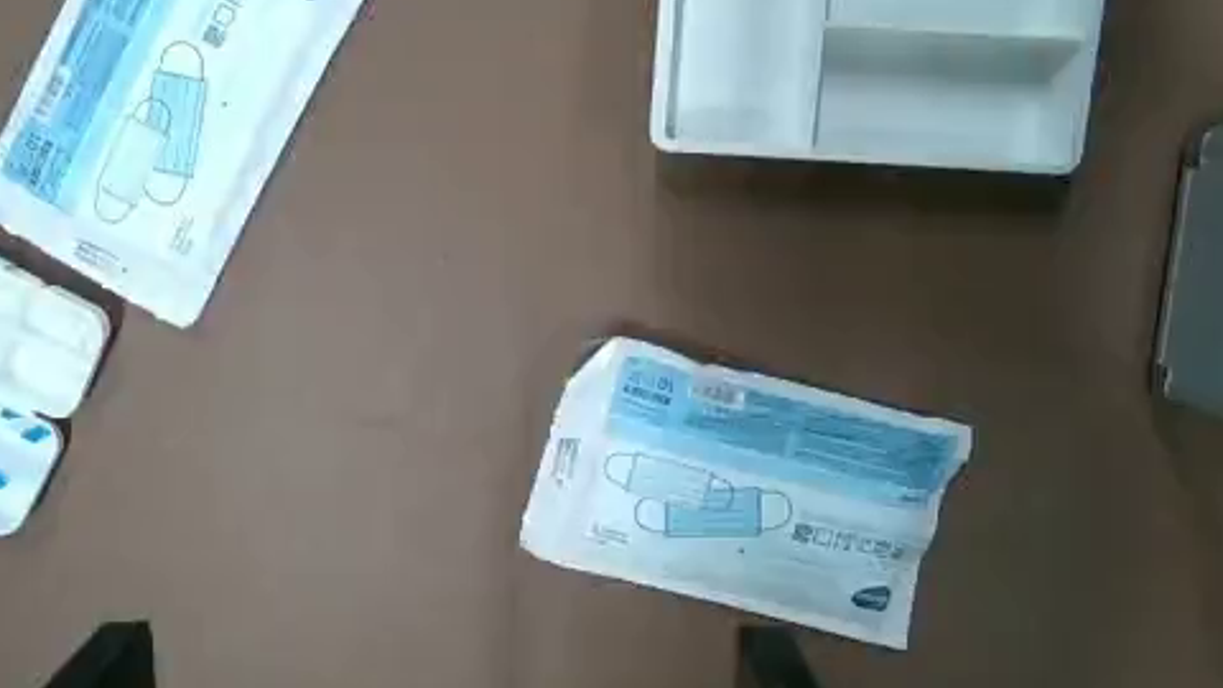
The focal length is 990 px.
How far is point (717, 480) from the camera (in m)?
0.583
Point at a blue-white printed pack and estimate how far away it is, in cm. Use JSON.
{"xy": [212, 1], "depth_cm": 55.4}
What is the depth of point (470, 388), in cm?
59.3
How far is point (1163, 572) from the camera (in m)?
0.602
